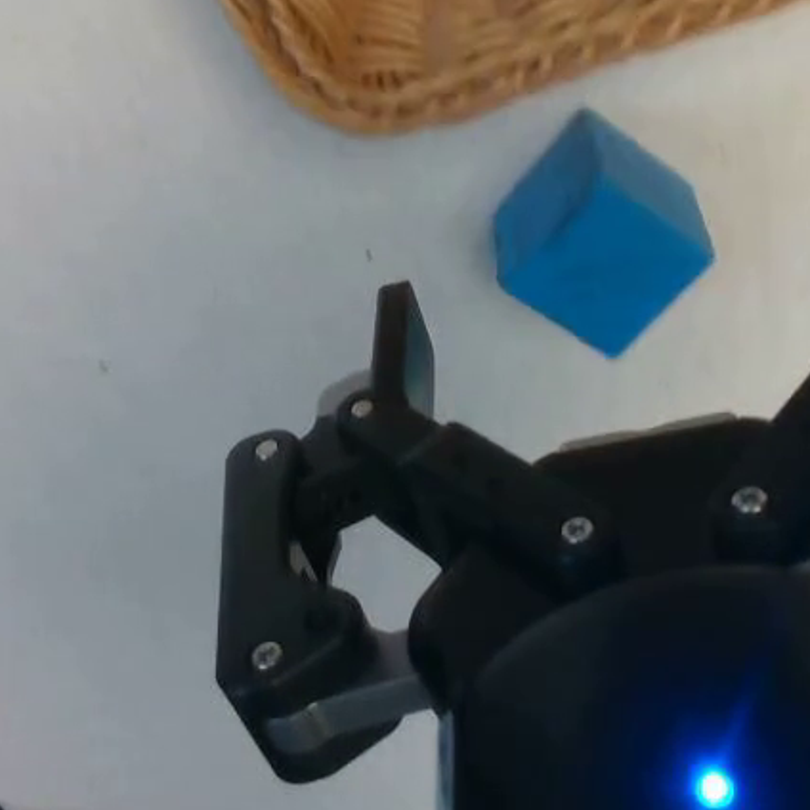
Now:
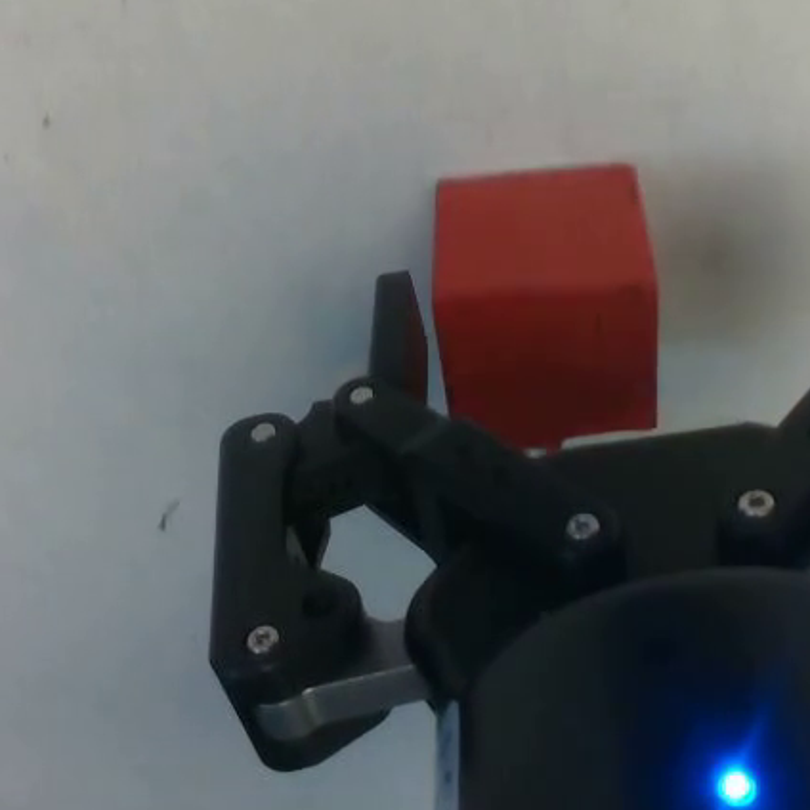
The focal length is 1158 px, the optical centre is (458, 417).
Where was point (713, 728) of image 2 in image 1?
on the gripper
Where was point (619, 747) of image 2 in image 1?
on the gripper
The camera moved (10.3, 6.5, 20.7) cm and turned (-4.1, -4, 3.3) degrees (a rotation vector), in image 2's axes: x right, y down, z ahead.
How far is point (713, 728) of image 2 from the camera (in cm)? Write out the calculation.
Match in image 1: it moves with the camera, so can't triangulate
Depth by eye ≈ 10.6 cm
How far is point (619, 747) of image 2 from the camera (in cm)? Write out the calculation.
Match in image 1: it moves with the camera, so can't triangulate
Depth by eye ≈ 10.7 cm
